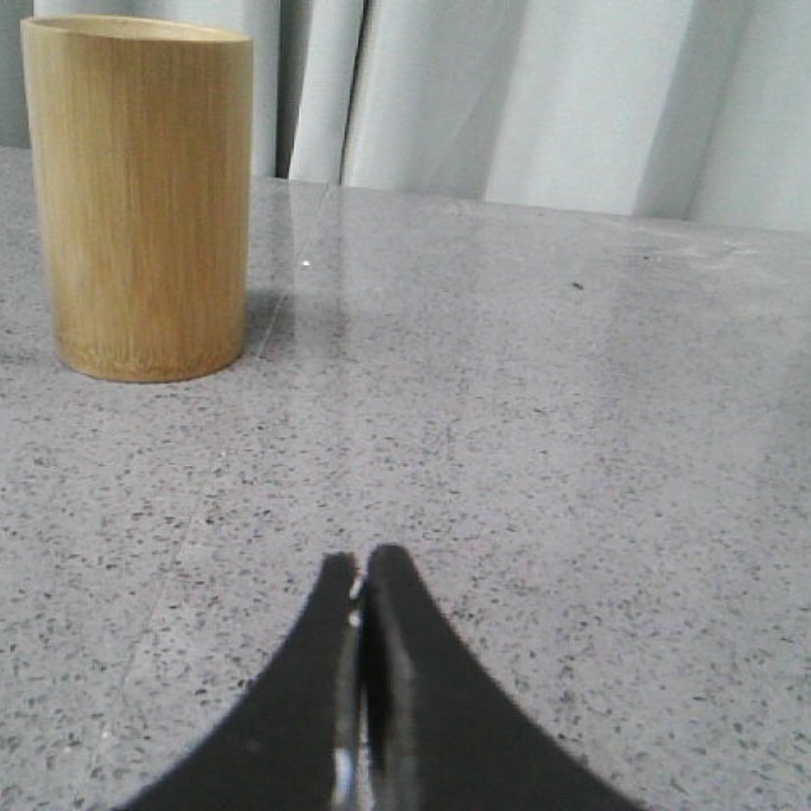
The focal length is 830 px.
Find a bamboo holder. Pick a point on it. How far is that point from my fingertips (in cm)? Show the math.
Where the fingertips would meet: at (384, 614), depth ≈ 11.7 cm
Bamboo holder: at (137, 102), depth ≈ 28.4 cm
Ahead = object depth - fingertip depth = 28.4 - 11.7 = 16.7 cm
Right of the fingertips ≈ -7.9 cm
Down from the fingertips ≈ -12.8 cm
Straight-line distance = √(ahead² + right² + down²) = √(16.7² + (-7.9)² + (-12.8)²) = 22.5 cm
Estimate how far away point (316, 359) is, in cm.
36.9
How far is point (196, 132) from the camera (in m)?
0.299
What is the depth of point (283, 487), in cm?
27.7
